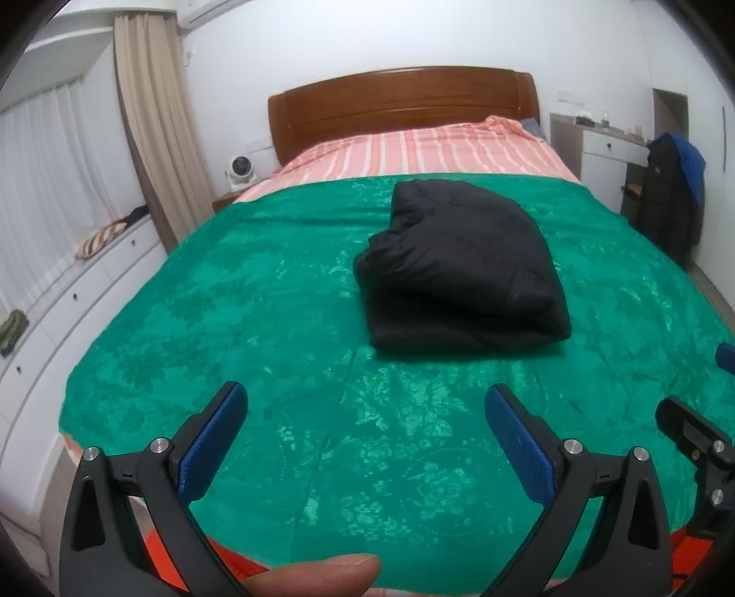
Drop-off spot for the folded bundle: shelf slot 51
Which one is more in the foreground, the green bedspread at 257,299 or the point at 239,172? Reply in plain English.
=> The green bedspread, I think.
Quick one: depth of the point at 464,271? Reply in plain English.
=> Looks like 30.7 cm.
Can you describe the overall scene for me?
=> This is a bedroom with white walls and a large bed that fills most of the view. White drawers run along the left under a curtained window, and more white furniture stands on the right. Dark gripper jaws with blue pads reach in from the bottom of the picture.
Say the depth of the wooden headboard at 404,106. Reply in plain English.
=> About 142.0 cm.
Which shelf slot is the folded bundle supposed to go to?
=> The folded bundle should go to shelf slot 51.
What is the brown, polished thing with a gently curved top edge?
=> It is the wooden headboard of the bed.
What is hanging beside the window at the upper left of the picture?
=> A beige curtain
